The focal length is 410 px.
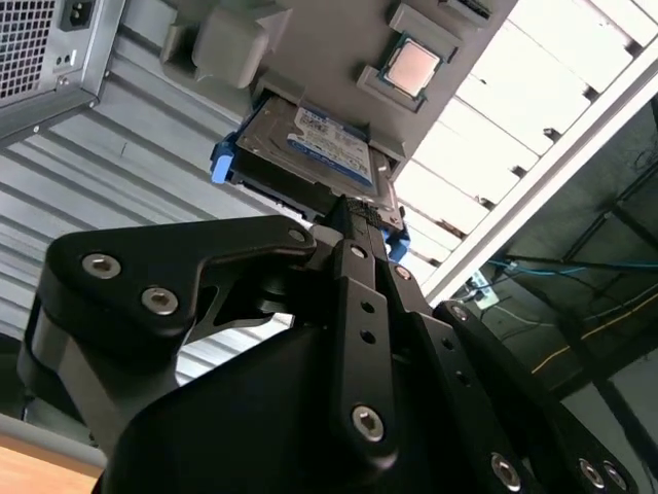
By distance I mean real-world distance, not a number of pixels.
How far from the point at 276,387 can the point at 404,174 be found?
1.064 feet

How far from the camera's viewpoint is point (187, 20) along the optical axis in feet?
1.010

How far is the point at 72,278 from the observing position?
0.220 feet

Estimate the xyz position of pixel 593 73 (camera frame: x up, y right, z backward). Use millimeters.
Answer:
(137, 212, -321)

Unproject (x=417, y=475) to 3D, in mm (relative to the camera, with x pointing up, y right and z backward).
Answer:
(-38, 15, -66)

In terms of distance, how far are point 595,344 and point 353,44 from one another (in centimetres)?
156.9

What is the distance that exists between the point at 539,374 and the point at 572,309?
1.185ft

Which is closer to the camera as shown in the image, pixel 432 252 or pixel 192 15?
pixel 192 15

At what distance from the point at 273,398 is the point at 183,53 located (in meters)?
0.297

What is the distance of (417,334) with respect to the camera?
0.096m

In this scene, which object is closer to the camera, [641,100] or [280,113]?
[280,113]

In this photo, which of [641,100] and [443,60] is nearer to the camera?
[443,60]

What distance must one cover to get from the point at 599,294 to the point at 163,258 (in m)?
1.627

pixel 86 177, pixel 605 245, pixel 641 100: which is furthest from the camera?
pixel 605 245

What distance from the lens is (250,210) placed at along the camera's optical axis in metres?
0.402

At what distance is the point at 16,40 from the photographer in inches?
9.39

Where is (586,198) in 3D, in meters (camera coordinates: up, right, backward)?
(0.146, 0.806, -1.254)

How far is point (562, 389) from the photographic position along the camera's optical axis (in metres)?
1.651

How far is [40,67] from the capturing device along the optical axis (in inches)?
10.75

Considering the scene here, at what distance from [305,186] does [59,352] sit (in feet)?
0.512

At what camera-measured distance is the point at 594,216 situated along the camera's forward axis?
128.1cm

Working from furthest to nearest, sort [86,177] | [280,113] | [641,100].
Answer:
[86,177], [641,100], [280,113]

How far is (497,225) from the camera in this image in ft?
1.312
